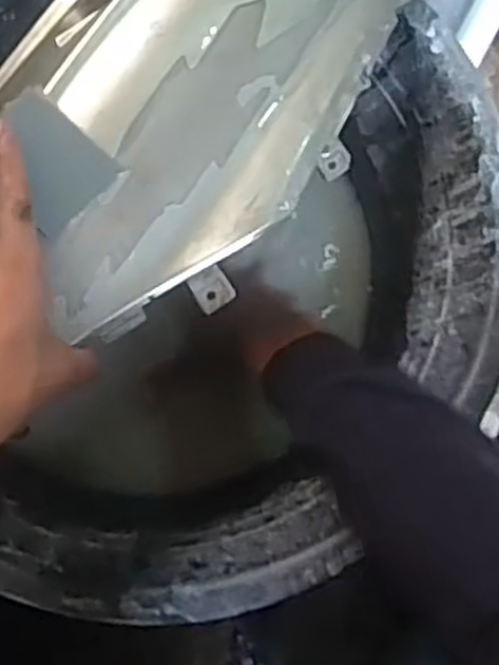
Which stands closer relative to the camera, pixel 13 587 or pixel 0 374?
pixel 0 374

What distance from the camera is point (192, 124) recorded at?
470mm

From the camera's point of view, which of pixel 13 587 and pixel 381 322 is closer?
pixel 13 587

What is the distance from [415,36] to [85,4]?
0.226 meters

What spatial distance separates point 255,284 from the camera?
651mm

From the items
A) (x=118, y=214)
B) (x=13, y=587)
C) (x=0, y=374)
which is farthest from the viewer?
(x=13, y=587)

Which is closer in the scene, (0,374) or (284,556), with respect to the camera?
(0,374)

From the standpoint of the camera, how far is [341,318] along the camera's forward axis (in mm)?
658

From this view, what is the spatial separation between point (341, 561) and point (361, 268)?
242 millimetres

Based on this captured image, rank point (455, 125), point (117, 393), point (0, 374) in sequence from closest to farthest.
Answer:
point (0, 374) → point (455, 125) → point (117, 393)

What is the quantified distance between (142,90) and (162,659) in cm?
50.1

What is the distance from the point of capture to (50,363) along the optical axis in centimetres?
41.5

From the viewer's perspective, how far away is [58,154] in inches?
17.21

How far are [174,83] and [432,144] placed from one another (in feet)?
0.700

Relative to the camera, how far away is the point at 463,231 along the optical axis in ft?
1.894

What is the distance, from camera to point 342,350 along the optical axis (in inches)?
21.21

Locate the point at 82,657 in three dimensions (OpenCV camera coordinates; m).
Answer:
(-0.149, 0.278, 0.779)

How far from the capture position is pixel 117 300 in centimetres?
45.0

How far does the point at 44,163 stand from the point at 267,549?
0.866 ft

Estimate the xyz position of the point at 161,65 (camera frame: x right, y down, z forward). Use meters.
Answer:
(-0.050, -0.153, 0.462)

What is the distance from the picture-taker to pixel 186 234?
1.515ft

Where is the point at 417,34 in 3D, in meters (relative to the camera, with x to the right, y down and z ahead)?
(0.115, -0.203, 0.563)

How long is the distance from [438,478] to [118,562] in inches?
8.24
